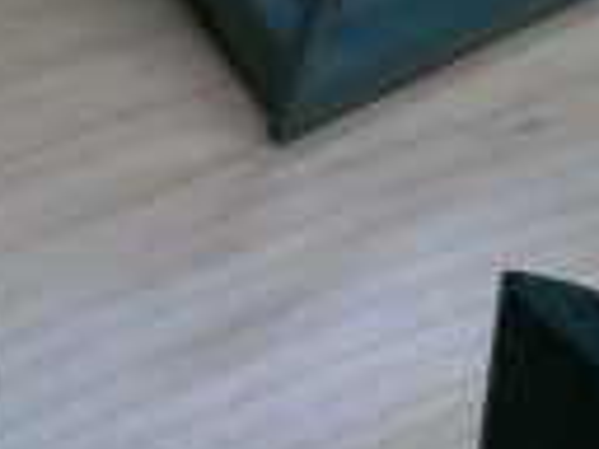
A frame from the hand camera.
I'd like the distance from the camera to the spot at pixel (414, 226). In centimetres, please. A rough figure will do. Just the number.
20

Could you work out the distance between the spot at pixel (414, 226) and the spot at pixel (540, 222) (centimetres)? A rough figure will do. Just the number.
3

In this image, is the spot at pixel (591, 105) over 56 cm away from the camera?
no

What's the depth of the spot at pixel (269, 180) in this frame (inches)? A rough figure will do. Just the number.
8

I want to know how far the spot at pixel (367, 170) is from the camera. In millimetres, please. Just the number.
208

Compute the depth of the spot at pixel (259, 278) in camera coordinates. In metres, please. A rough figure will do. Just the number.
0.19

